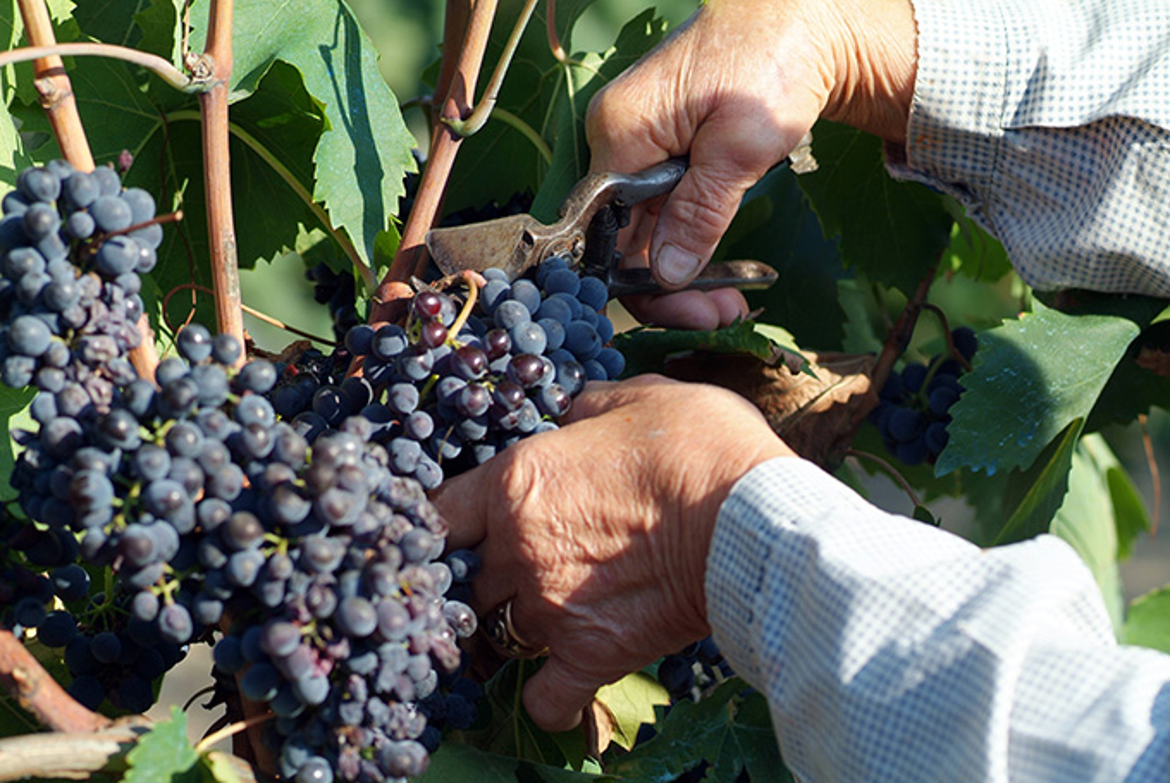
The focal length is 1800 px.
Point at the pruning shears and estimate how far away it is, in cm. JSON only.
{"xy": [582, 238], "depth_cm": 67.2}
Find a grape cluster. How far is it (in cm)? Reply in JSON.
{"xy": [477, 370], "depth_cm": 58.9}
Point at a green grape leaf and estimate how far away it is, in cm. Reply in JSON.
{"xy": [1034, 382], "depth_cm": 73.8}
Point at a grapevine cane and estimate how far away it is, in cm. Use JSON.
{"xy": [902, 329], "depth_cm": 87.4}
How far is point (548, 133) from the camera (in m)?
0.788
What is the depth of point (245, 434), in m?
0.532
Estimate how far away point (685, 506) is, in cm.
60.6
